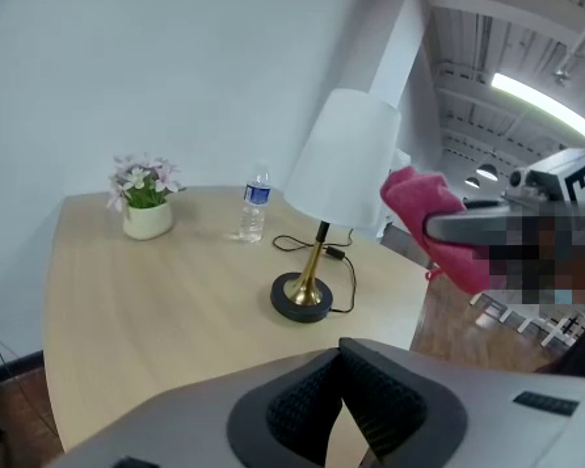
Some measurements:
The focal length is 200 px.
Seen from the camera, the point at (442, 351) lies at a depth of 1.21 m.
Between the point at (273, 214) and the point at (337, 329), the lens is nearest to the point at (337, 329).
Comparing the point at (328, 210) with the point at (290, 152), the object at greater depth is the point at (290, 152).
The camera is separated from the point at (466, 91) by 1.94 m.
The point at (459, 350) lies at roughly 1.22 m from the camera.
